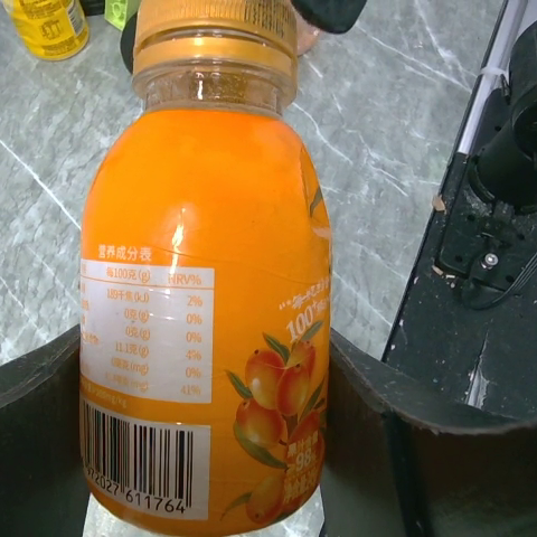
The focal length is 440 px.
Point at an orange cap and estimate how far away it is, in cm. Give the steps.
Pixel: (254, 33)
Endpoints: (136, 34), (296, 44)
Size in pixels = sqrt((296 - 136)^2 + (44 - 34)^2) = 160 px
Physical size: about 3.6 cm
Distance = focal length * physical size / size in pixels = 440 * 3.6 / 160 = 9.9 cm
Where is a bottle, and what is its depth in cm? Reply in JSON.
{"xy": [206, 226], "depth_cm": 8.2}
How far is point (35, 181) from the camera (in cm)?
39.0
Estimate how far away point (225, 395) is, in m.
0.08
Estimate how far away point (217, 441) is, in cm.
8.4
